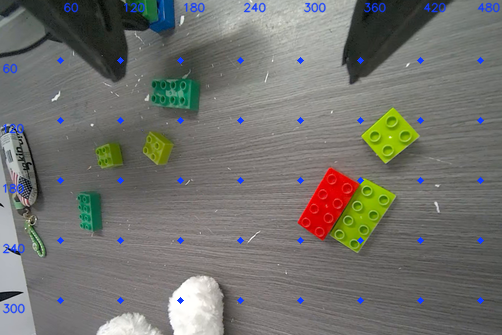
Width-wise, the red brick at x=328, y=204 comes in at 3.2 cm.
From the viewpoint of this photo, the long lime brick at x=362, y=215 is 24.3 cm away.
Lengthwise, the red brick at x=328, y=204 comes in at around 6.3 cm.
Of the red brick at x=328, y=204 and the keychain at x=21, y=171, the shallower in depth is the red brick.
